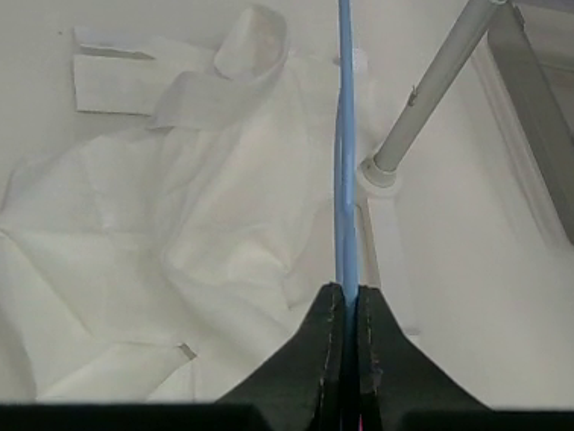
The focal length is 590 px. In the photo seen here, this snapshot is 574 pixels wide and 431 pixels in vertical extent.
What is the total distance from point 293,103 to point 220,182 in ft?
0.417

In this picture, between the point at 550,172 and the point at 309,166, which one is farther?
the point at 550,172

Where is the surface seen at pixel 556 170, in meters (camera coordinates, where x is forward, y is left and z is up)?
(0.681, -0.325, 0.054)

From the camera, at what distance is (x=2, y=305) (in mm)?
414

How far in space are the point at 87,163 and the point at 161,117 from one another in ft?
0.239

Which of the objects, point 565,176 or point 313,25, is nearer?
point 565,176

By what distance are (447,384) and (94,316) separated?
0.382 m

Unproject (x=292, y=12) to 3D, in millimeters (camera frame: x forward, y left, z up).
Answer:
(748, -8, 254)

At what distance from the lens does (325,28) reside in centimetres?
75.0

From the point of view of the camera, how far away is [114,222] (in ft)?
1.463

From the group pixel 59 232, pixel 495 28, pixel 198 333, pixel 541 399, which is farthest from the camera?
pixel 495 28

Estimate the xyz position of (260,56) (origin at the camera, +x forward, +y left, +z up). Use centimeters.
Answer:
(63.5, 2.7, 16.7)

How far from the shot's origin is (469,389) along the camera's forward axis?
524 millimetres

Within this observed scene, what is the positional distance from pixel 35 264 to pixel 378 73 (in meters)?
0.474

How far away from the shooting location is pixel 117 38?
0.638 meters

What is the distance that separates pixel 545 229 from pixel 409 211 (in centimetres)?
17.9

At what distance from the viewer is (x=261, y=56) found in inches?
24.98

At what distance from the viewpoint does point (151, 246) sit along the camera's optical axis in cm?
45.3

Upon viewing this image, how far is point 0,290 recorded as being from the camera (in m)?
0.412

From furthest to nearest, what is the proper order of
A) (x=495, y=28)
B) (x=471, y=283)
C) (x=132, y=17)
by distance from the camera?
(x=495, y=28) > (x=132, y=17) > (x=471, y=283)

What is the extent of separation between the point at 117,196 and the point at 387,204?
0.863ft

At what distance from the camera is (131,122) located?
0.585m

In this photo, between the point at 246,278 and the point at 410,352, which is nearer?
the point at 410,352
